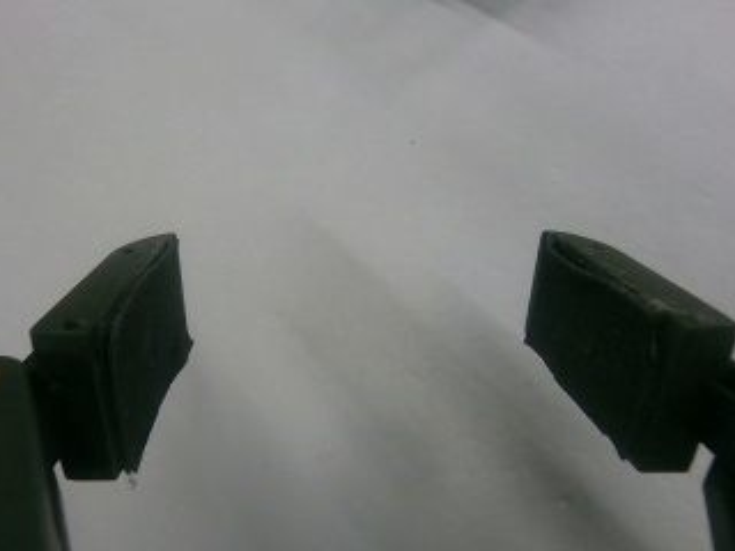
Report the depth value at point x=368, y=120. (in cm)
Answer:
15.6 centimetres
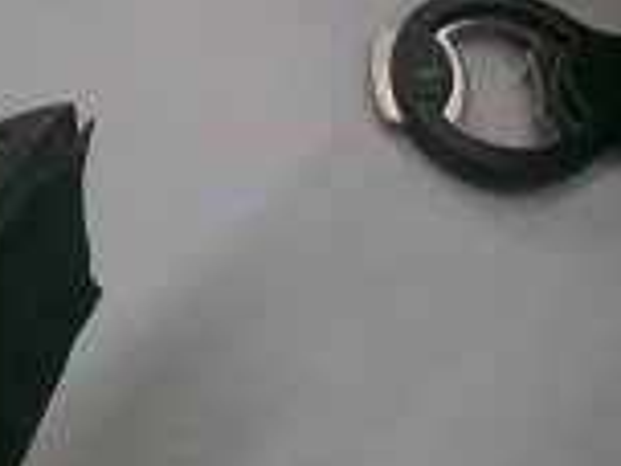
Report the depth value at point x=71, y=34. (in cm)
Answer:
16.7 centimetres
